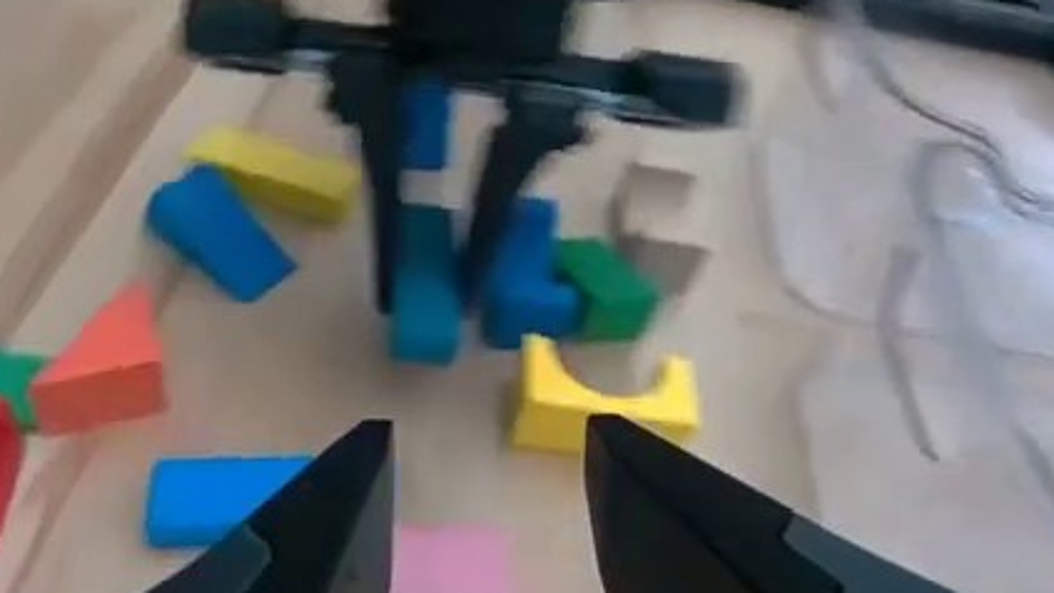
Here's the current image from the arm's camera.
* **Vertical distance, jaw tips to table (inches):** 6.0
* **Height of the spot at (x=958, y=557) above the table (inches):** 0.0
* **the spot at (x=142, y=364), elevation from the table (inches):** 1.1
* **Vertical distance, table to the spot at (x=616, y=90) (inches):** 4.2
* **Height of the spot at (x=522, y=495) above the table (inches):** 0.0
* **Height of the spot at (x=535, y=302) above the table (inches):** 0.9
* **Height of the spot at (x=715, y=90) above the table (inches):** 4.4
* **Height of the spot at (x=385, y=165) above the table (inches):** 3.1
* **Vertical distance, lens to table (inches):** 9.7
